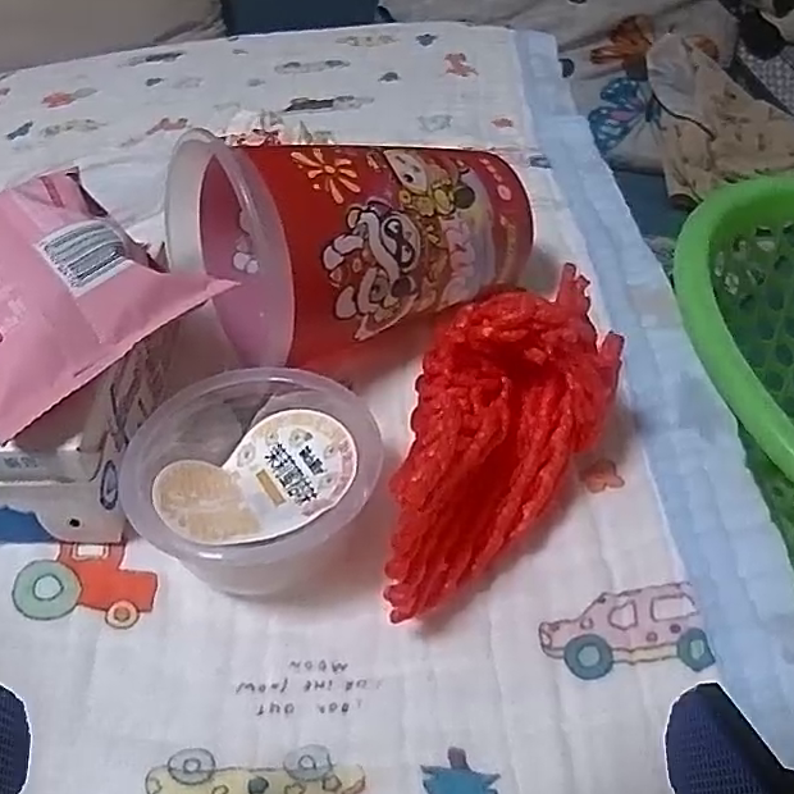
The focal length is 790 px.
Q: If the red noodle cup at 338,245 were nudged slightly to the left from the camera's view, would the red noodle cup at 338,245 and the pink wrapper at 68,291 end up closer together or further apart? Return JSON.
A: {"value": "closer together"}
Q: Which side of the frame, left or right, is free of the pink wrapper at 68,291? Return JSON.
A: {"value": "right"}
